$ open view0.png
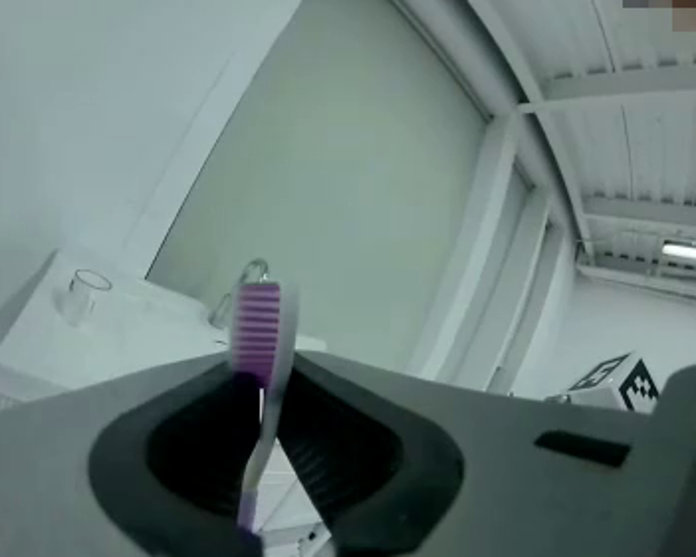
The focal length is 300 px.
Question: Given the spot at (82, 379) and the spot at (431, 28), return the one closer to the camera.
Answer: The spot at (82, 379).

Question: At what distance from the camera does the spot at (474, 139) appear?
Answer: 6.2 feet.

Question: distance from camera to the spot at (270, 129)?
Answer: 3.2 feet.

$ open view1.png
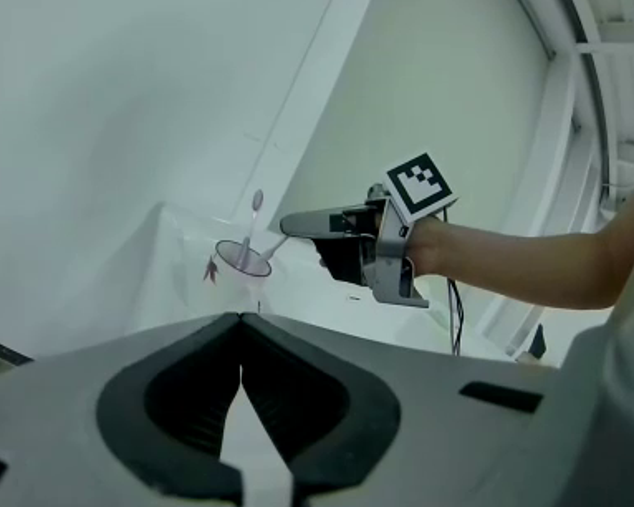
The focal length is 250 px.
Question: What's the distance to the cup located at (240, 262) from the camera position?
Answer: 1.0 feet.

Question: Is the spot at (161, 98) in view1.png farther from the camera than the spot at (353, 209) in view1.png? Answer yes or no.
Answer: Yes.

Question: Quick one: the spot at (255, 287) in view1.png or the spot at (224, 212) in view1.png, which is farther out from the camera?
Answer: The spot at (224, 212) in view1.png.

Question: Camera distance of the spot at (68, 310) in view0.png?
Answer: 1.3 feet.

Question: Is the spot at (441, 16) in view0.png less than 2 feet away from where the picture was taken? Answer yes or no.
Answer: No.

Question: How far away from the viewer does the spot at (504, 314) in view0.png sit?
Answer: 8.1 feet.

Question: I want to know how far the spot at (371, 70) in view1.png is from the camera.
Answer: 2.2 feet.

